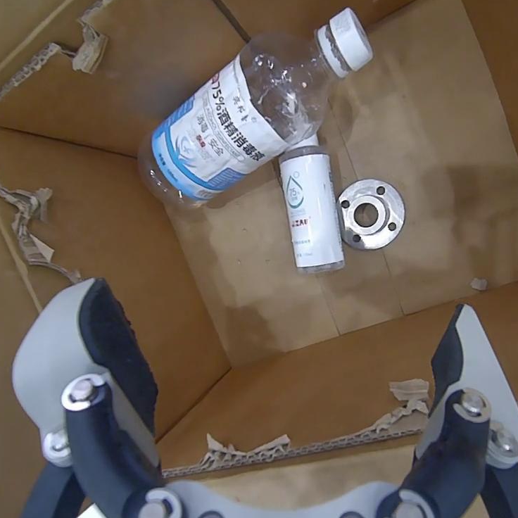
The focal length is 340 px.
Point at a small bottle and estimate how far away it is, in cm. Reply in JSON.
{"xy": [307, 186], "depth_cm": 24.6}
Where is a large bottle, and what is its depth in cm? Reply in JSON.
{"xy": [267, 100], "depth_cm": 20.6}
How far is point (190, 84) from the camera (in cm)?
24.1
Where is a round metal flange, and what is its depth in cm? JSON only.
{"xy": [370, 206], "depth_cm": 27.0}
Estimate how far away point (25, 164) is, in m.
0.214
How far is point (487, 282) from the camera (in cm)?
26.3
